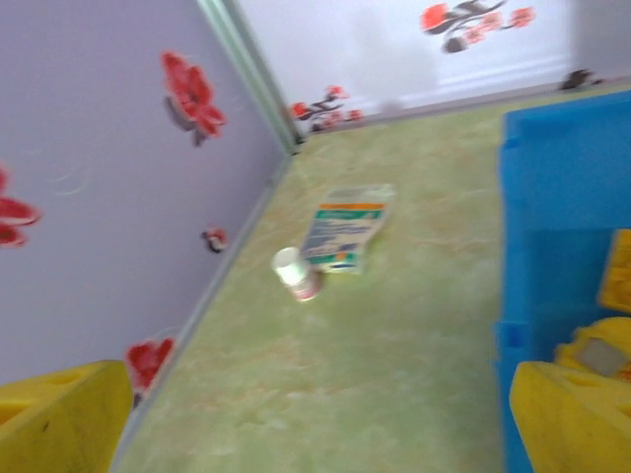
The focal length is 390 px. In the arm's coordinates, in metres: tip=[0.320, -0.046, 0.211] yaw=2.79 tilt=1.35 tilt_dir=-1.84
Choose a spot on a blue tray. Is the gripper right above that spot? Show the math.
Blue tray: at (566, 152)
Where the gripper would land: below the image
Offset right in the image ≈ 0.137 m
Offset up in the image ≈ 0.185 m
Image right, in the arm's axes = (cos(yaw), sin(yaw)) = (cos(2.79), sin(2.79)) = (-0.939, 0.344)
Image up, in the arm's axes = (-sin(yaw), cos(yaw)) = (-0.344, -0.939)
Move = offset right × image right + offset up × image up = 0.137 × (-0.939, 0.344) + 0.185 × (-0.344, -0.939) = (-0.192, -0.127) m
Target = tip + move = (0.320, -0.046) + (-0.192, -0.127) = (0.128, -0.173) m
Distance to move = √((-0.192)² + (-0.127)²) = 0.230 m
Lined up (within 0.02 m)? 0.230 ≥ 0.02, so no
